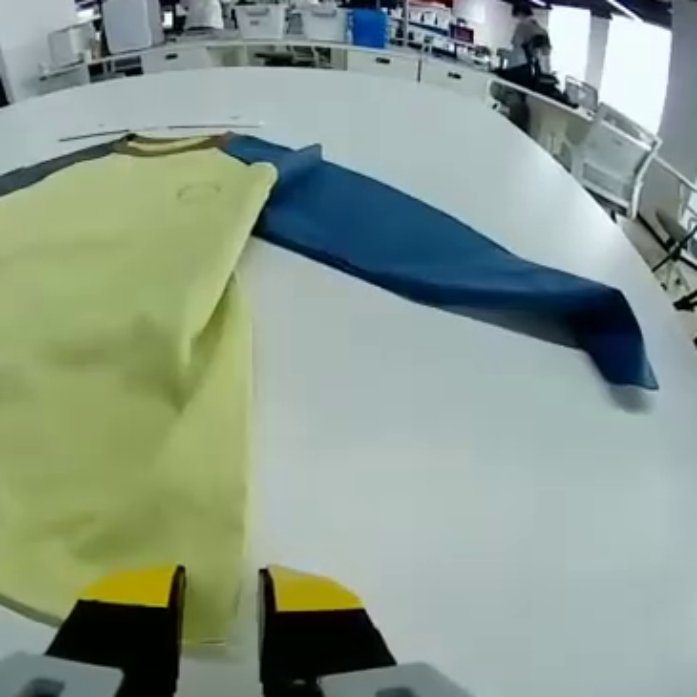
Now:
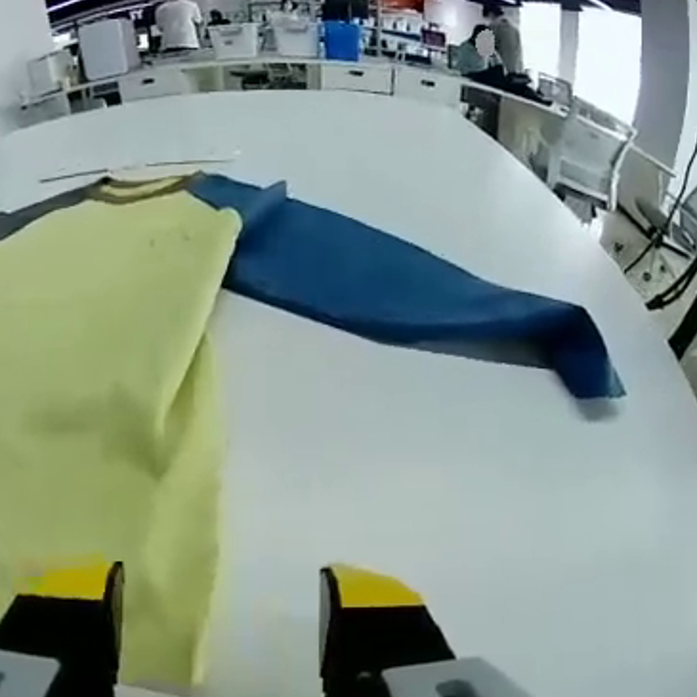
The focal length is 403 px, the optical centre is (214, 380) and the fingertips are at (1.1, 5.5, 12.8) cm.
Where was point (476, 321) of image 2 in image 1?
[512, 291]
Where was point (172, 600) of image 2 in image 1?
[193, 542]
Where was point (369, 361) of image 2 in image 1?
[401, 321]
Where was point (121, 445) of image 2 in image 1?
[141, 377]
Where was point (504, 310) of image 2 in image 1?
[539, 283]
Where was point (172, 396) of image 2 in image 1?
[199, 328]
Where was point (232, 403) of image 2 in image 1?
[262, 345]
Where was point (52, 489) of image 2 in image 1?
[62, 422]
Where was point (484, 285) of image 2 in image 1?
[517, 260]
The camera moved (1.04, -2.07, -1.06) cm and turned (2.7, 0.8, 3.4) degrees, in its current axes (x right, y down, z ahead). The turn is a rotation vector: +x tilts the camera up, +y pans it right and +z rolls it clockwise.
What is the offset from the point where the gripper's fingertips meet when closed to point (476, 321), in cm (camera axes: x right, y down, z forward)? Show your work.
Same point in image 1: (512, 291)
Lens distortion: too large to triangulate
Depth ≈ 19.9 cm
Right of the camera ≈ 15.4 cm
Down from the camera ≈ -3.5 cm
Offset = (right, down, depth) − fingertips = (15.4, -3.5, 19.9) − (1.1, 5.5, 12.8) = (14.3, -9.0, 7.1) cm
Between the fingers? no
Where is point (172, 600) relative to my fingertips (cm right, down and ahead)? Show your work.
Same point in image 1: (193, 542)
Lens distortion: too large to triangulate
Depth ≈ 13.4 cm
Right of the camera ≈ -1.6 cm
Down from the camera ≈ 8.2 cm
Offset = (right, down, depth) − fingertips = (-1.6, 8.2, 13.4) − (1.1, 5.5, 12.8) = (-2.7, 2.7, 0.6) cm
Between the fingers? no
